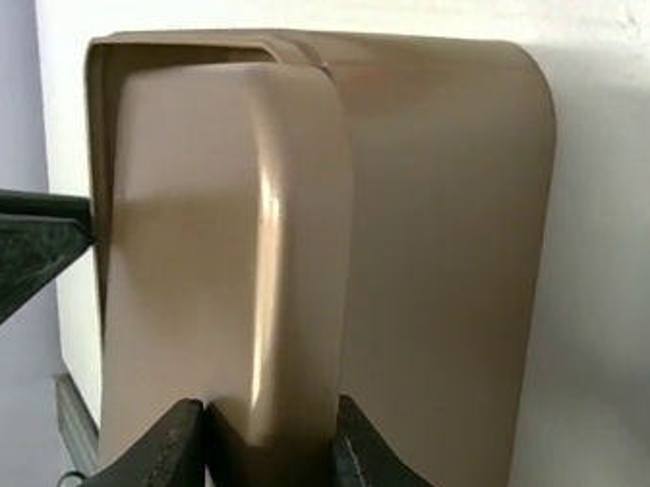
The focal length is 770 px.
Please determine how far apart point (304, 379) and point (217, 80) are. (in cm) ~5.7 cm
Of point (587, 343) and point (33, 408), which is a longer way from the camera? point (33, 408)
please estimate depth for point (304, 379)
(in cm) ~11.8 cm
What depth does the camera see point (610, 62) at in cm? ~15.1 cm
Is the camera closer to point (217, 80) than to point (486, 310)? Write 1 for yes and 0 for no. 1
